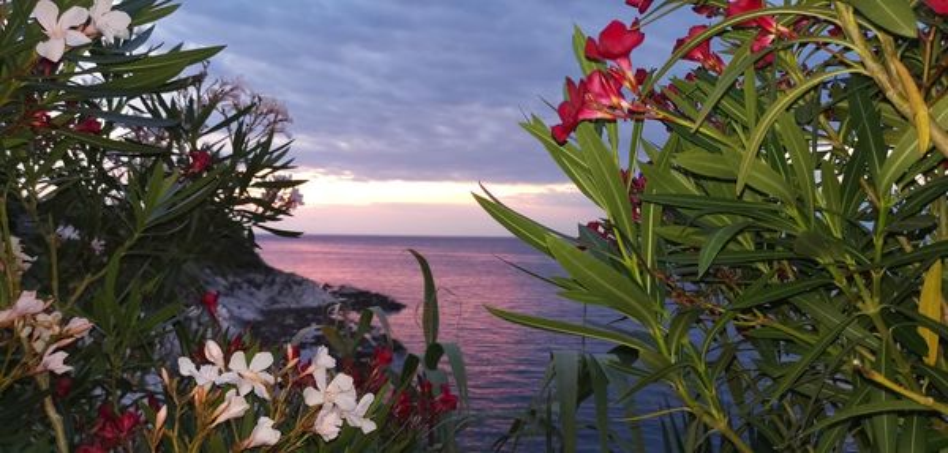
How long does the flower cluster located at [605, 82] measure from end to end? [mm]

101 mm

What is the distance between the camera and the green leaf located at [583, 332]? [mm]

976 mm

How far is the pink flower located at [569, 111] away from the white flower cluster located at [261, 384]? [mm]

300 mm

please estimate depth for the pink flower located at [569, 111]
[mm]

946 mm

